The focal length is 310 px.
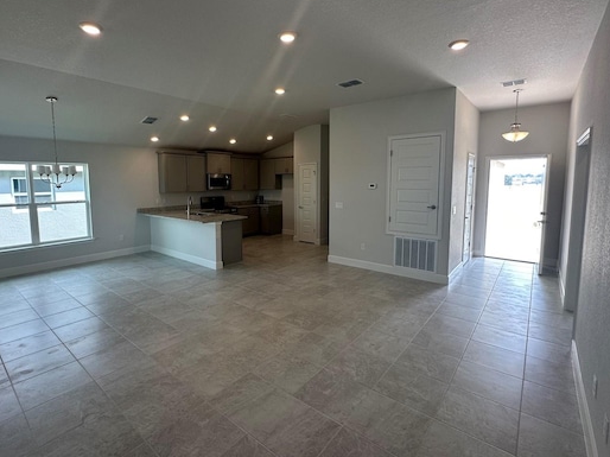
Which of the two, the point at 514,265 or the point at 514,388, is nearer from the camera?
the point at 514,388

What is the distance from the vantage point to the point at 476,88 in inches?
179

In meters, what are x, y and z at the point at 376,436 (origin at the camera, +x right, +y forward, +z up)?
(0.44, 2.08, -1.30)

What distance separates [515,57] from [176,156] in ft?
22.1

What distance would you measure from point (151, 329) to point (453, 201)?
4547 millimetres

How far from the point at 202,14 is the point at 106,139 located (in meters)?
4.89

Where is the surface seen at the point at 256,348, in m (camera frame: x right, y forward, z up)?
(-0.49, 3.07, -1.15)

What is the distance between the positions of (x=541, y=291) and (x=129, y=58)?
6.18 m

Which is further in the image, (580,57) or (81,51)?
(580,57)

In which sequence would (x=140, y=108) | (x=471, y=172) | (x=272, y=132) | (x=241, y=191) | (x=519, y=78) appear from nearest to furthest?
(x=519, y=78) → (x=140, y=108) → (x=471, y=172) → (x=272, y=132) → (x=241, y=191)

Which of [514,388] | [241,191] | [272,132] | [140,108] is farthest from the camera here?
[241,191]

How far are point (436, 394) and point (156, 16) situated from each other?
145 inches

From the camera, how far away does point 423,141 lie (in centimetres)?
483

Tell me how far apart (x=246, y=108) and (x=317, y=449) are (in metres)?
5.20

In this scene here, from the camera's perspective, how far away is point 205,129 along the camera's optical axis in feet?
21.9

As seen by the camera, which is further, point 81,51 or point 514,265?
point 514,265

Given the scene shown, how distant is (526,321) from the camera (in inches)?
150

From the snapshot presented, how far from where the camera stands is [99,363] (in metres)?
2.75

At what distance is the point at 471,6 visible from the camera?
232 centimetres

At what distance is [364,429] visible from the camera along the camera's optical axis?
83.9 inches

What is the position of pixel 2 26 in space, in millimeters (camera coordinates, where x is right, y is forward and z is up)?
(-2553, 2336, 1705)

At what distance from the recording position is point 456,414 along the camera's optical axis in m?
2.29

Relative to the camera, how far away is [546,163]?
5867 mm
